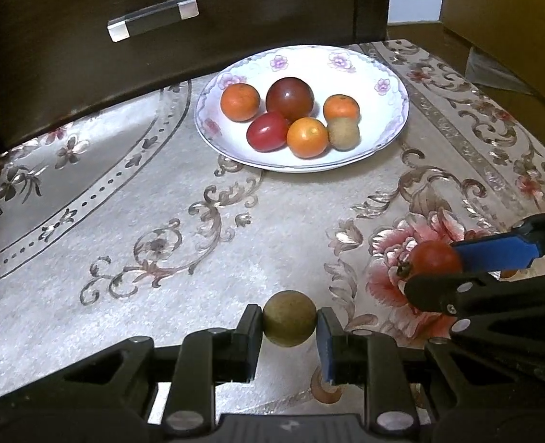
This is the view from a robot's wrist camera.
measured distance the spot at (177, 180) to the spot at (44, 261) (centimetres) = 13.4
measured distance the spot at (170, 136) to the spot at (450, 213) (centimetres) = 25.4
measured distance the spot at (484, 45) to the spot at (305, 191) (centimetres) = 77.6
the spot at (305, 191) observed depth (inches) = 10.5
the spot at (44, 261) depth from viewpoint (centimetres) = 25.1
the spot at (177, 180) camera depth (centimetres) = 29.0
